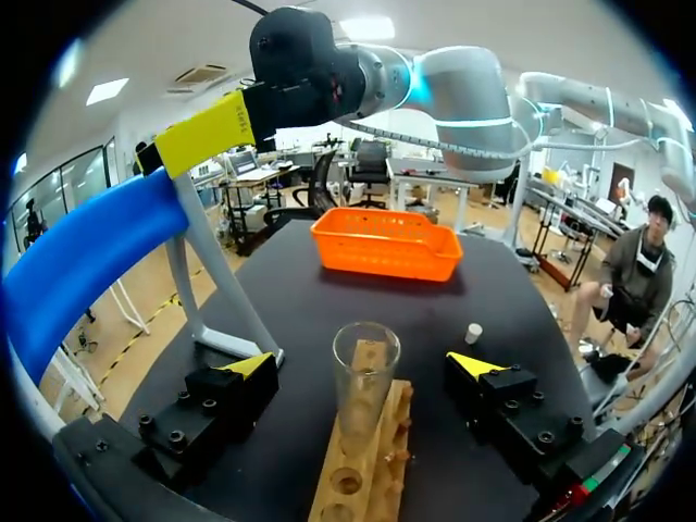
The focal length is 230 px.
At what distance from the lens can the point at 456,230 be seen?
1.865 meters

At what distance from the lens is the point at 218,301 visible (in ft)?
1.251

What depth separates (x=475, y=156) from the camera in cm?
20.8

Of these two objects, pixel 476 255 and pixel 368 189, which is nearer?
pixel 476 255

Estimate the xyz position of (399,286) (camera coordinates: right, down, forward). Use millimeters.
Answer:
(75, 27, 432)

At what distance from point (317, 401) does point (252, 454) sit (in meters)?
0.104

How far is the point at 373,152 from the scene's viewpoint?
2.995 metres

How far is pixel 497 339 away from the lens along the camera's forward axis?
0.312 meters

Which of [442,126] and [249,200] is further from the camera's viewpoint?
[249,200]

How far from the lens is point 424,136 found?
13.799 feet

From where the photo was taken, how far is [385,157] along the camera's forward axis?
3016 millimetres

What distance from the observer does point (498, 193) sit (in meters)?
3.787

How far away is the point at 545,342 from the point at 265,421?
443 millimetres

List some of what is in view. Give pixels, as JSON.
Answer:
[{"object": "clear tube", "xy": [367, 393]}]

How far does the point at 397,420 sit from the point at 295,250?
1.459 feet

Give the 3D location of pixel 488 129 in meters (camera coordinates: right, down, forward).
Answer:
(0.143, -0.158, 0.191)

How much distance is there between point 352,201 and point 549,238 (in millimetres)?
3176

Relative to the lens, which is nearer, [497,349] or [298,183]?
[497,349]
